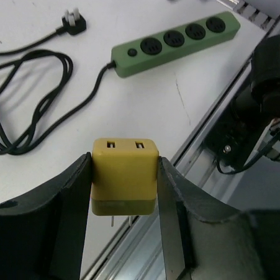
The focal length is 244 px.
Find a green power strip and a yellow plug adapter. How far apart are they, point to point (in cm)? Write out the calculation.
Green power strip: at (174, 42), depth ~ 41.3 cm
Yellow plug adapter: at (124, 176), depth ~ 14.3 cm
Difference across the image ~ 19.2 cm
Depth difference = 41.3 - 14.3 = 27.0 cm
Total distance = sqrt(difference across the image**2 + depth difference**2) = sqrt(19.2**2 + 27.0**2) = 33.1 cm
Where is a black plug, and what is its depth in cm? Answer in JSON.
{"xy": [72, 23], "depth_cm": 41.7}
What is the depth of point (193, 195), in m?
0.087
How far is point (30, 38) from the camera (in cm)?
41.9
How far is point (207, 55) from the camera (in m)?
0.450
